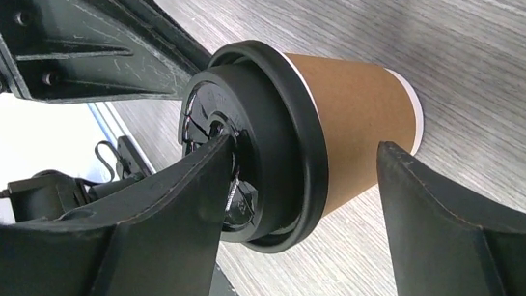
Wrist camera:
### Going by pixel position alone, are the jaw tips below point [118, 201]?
No.

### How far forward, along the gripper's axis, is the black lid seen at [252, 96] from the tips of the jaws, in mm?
About 8 mm.

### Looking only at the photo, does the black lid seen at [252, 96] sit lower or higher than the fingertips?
Higher.

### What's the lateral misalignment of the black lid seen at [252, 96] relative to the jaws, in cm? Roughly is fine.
Left by 2 cm.

